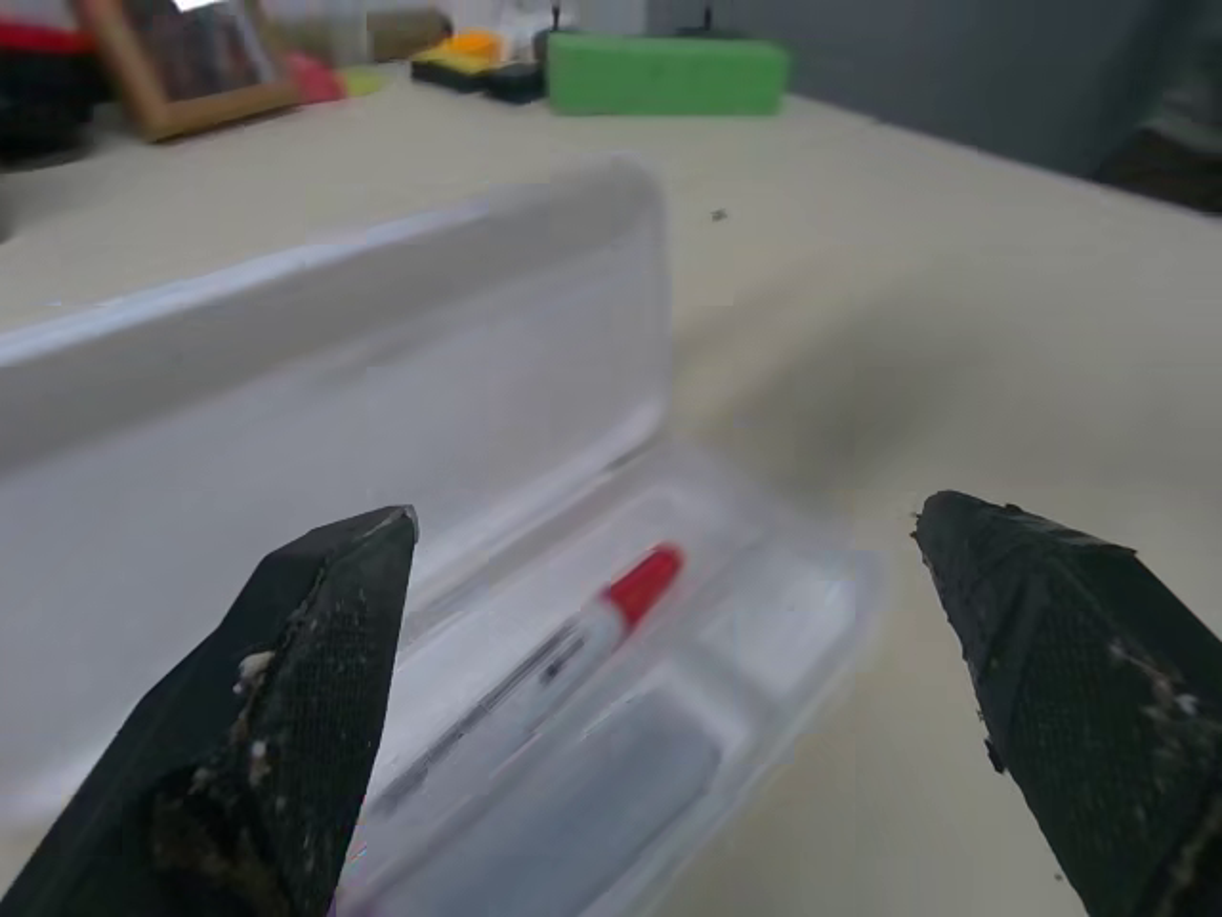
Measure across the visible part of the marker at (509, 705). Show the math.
True span ≈ 1.5 cm
Edge pixels: (494, 690), (534, 731)
Span in the image = √((534 - 494)² + (731 - 690)²) = 57 px
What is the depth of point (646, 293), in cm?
22.7
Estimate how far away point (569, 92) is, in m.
0.61
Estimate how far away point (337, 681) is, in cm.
7.3
